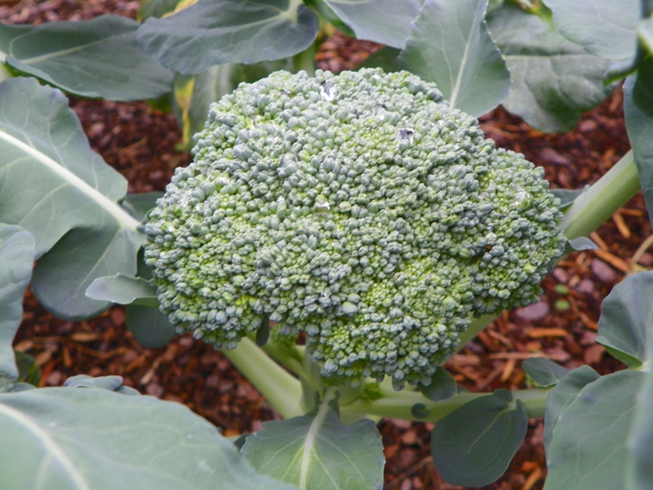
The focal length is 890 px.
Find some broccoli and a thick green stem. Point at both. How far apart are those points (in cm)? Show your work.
Broccoli: at (351, 222), depth ≈ 30.4 cm
Thick green stem: at (438, 407), depth ≈ 35.5 cm
Offset in the image plane ≈ 8.1 cm
Depth offset = 35.5 − 30.4 = 5.1 cm
Total distance = √(offset in the image plane² + depth offset²) = √(8.1² + 5.1²) = 9.6 cm
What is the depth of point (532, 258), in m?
0.316
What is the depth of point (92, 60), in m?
0.398
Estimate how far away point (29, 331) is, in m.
0.452
